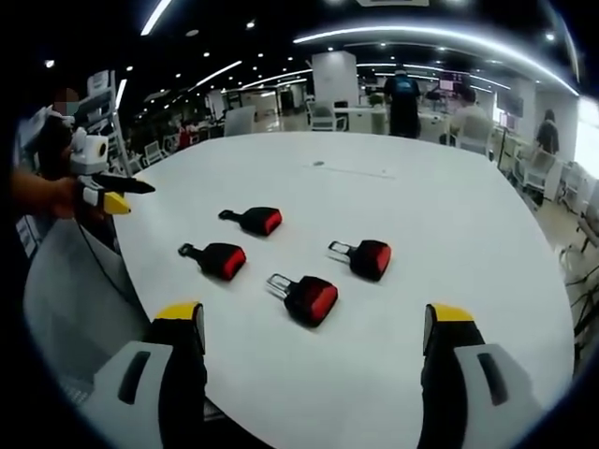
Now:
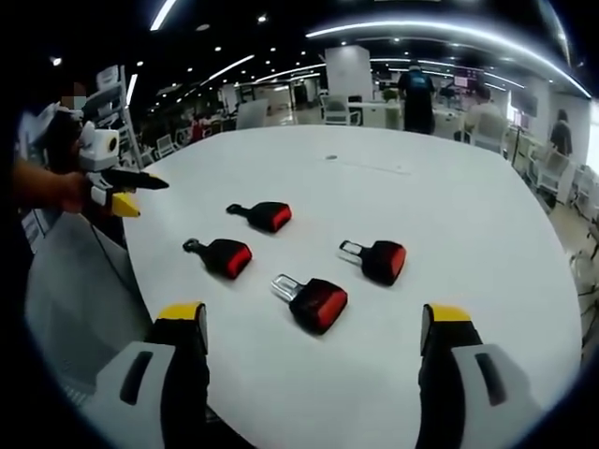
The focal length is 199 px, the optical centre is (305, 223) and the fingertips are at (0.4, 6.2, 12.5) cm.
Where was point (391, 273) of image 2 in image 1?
[378, 269]
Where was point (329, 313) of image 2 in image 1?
[322, 308]
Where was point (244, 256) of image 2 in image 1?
[239, 258]
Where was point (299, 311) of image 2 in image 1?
[293, 307]
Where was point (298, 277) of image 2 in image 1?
[291, 275]
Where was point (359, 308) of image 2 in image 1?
[350, 302]
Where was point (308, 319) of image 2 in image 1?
[302, 313]
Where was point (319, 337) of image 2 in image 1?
[313, 330]
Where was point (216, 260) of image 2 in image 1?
[212, 263]
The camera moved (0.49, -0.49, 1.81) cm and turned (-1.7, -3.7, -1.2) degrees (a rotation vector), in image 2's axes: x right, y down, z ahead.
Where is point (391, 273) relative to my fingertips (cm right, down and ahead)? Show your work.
Match in image 1: (378, 269)
Lens distortion: small
Corrected for the turn = (378, 269) rotated by (1.7, 3.7, 1.2) degrees = (391, 266)
Disparity in y = 266 - 273 = -7 px, too small to triangulate
Estimated depth ≈ 21.5 cm
Right of the camera ≈ 10.3 cm
Down from the camera ≈ 6.0 cm
Offset = (right, down, depth) - fingertips = (10.3, 6.0, 21.5) - (0.4, 6.2, 12.5) = (9.9, -0.2, 9.0) cm
Would the fingertips close on that exact spot? no
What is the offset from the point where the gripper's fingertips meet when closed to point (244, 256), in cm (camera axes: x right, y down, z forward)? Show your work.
Match in image 1: (239, 258)
Lens distortion: small
Corrected for the turn = (239, 258) rotated by (1.7, 3.7, 1.2) degrees = (253, 250)
Disparity in x = 253 - 244 = 9 px, too small to triangulate
Estimated depth ≈ 27.0 cm
Right of the camera ≈ -8.6 cm
Down from the camera ≈ 4.8 cm
Offset = (right, down, depth) - fingertips = (-8.6, 4.8, 27.0) - (0.4, 6.2, 12.5) = (-9.0, -1.4, 14.5) cm
Would the fingertips close on that exact spot? no
